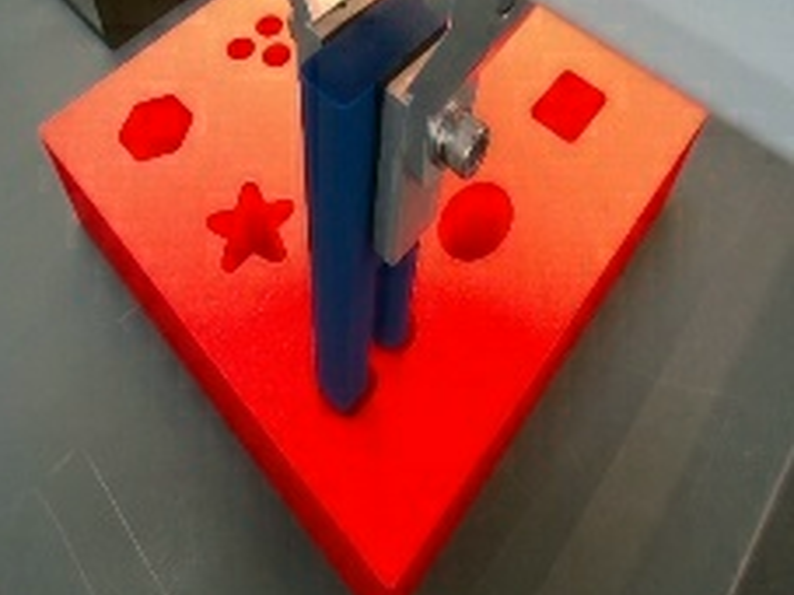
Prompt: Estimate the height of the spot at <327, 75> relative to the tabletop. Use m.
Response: 0.149 meters

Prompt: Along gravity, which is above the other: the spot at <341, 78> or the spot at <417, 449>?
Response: the spot at <341, 78>

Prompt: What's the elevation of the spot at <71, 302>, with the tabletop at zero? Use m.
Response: 0.000 meters

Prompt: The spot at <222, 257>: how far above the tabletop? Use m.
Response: 0.049 meters

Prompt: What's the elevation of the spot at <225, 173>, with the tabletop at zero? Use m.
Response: 0.050 meters

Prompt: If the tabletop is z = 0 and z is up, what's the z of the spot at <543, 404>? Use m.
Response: 0.000 meters

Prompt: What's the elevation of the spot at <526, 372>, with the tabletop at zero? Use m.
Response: 0.049 meters

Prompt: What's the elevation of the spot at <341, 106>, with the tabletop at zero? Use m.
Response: 0.148 meters

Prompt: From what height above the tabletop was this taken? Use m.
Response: 0.223 meters

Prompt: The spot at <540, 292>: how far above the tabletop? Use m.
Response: 0.049 meters

